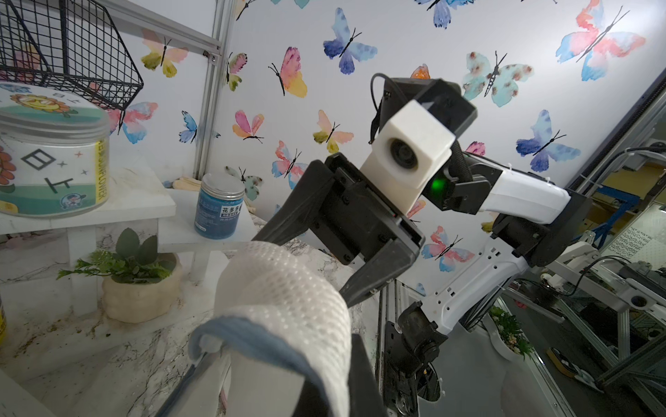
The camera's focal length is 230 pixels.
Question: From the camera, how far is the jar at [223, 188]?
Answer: Looking through the camera, the jar at [223, 188] is about 35.4cm away.

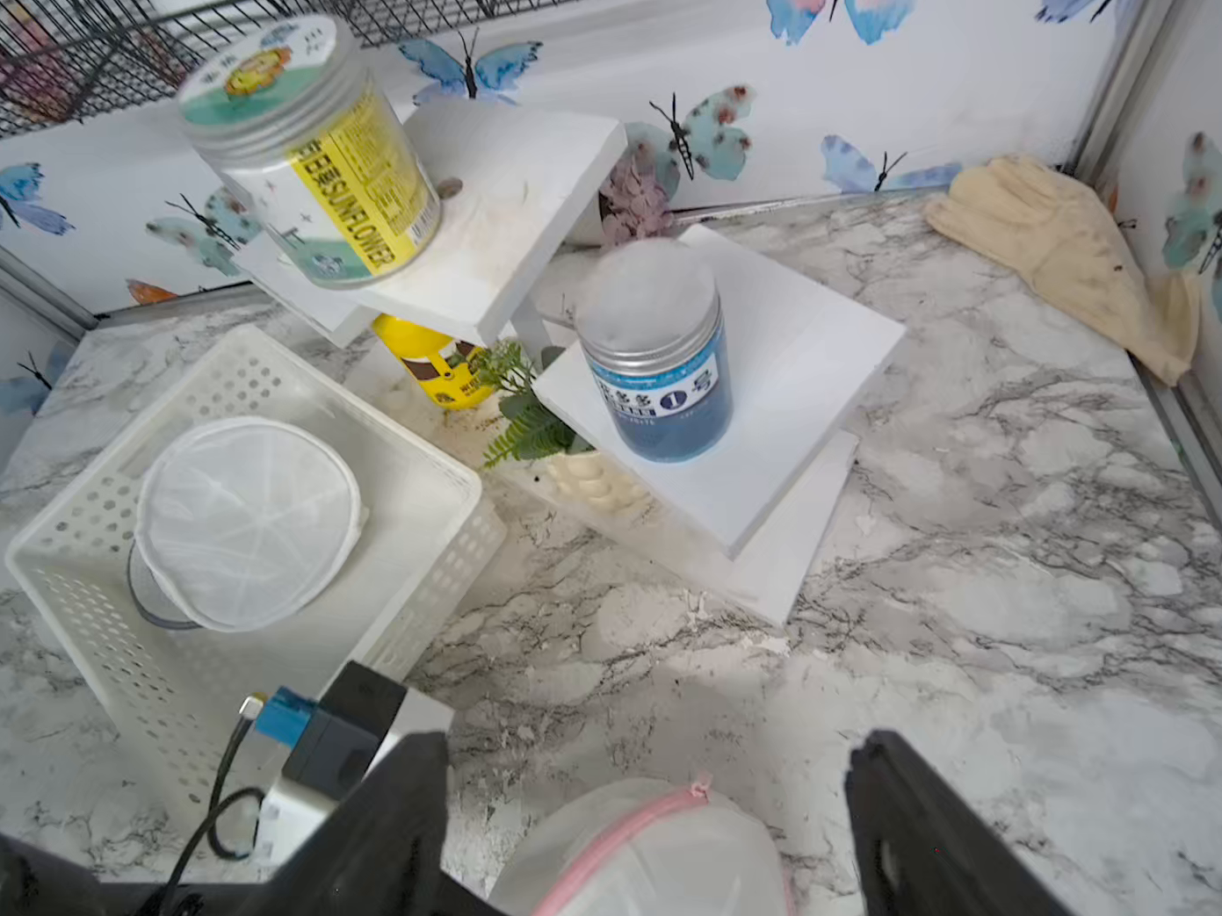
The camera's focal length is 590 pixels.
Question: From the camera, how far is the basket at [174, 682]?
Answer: Looking through the camera, the basket at [174, 682] is about 46.1cm away.

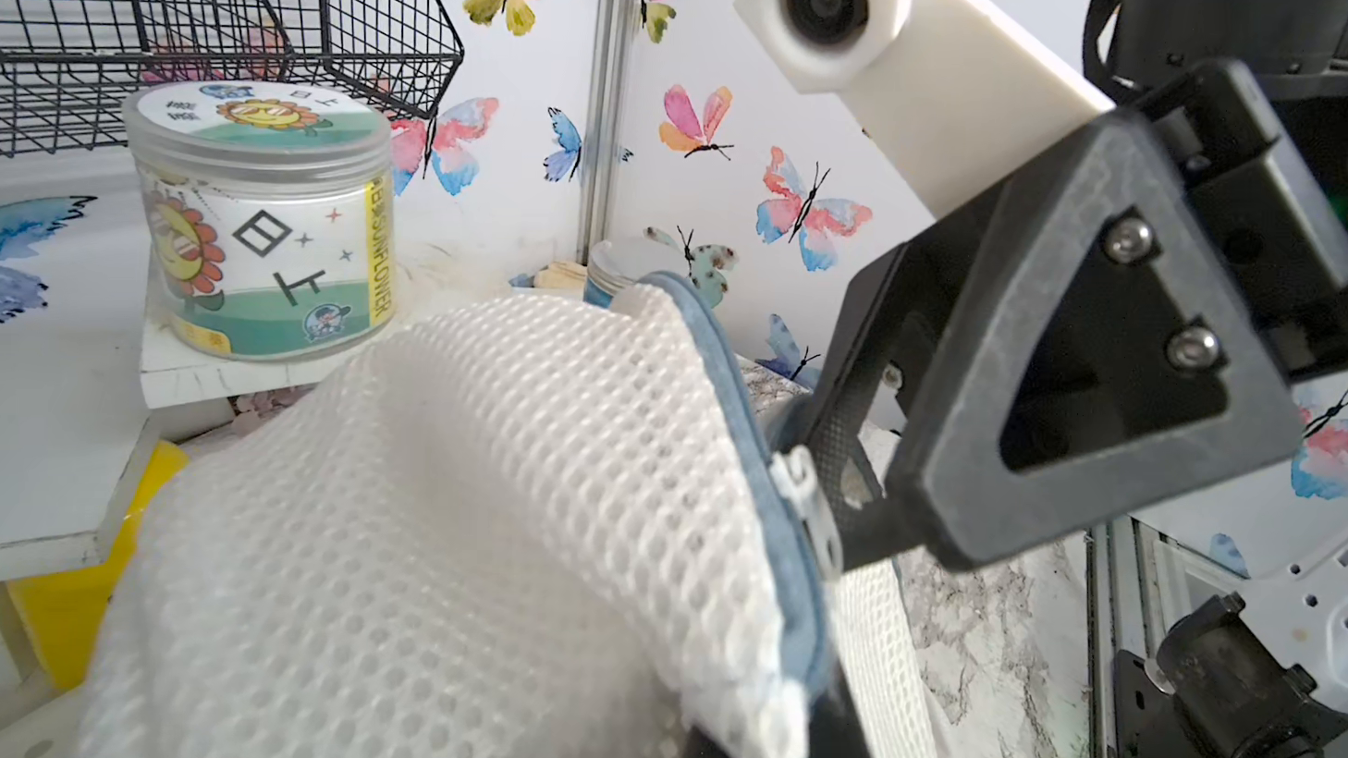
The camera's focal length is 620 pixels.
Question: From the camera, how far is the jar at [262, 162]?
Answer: Looking through the camera, the jar at [262, 162] is about 22.4cm away.

